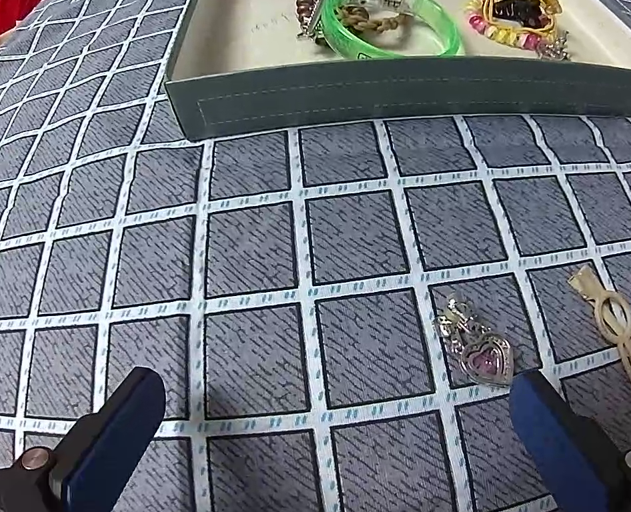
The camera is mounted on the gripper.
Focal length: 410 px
Which of the two, the point at (294,83) or the point at (610,427), is further from the camera?
[1] the point at (610,427)
[2] the point at (294,83)
2
Tell me the distance between the camera and the grey tablecloth seen at (257,257).
[1] 15.0 cm
[2] 10.0 cm
[3] 6.7 cm
1
Estimate, in the real 3D scene, the distance from the grey tablecloth seen at (257,257) to the point at (227,507).
[1] 4.2 cm
[2] 8.7 cm
2
Which one is closer up, the point at (381,384) or the point at (198,229)?
[1] the point at (198,229)
[2] the point at (381,384)
2
Which is closer to the camera if you compare the point at (227,507) and the point at (99,121)?
[1] the point at (227,507)
[2] the point at (99,121)
1
Depth of the point at (145,365) from the viewer?
[1] 6.8 cm
[2] 25.0 cm
[3] 13.1 cm
[4] 3.6 cm
3
